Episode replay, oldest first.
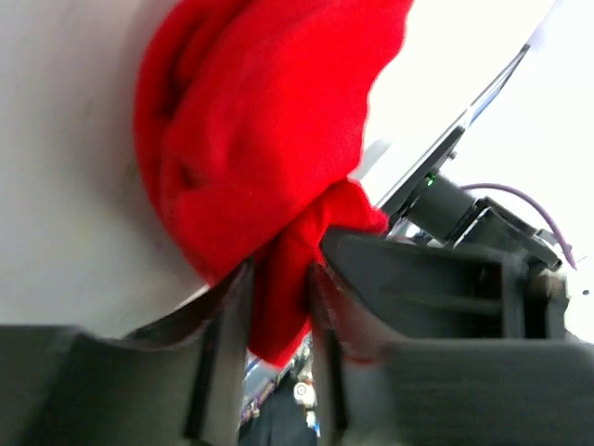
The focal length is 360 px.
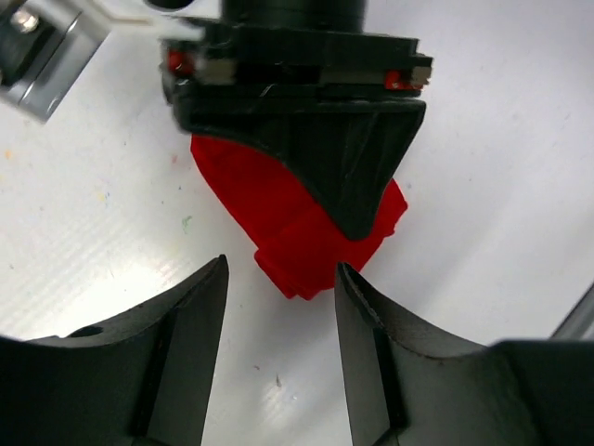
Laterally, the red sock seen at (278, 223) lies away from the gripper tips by 4 mm to the left.
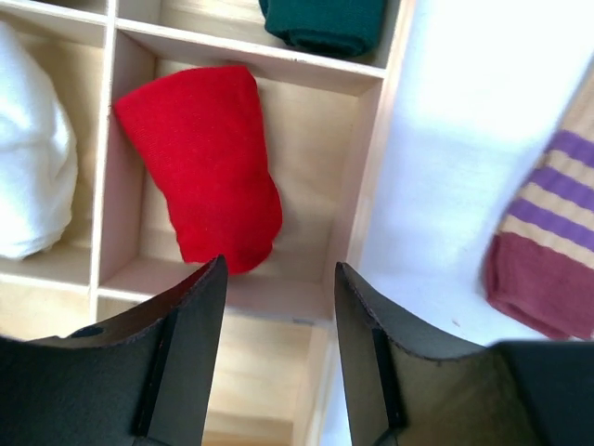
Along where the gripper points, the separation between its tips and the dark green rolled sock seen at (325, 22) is 66 mm.
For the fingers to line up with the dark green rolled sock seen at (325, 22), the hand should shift 16 mm to the right.
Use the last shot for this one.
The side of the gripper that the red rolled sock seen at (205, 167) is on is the left.
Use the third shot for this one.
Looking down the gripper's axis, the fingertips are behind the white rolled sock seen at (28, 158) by 45 mm.
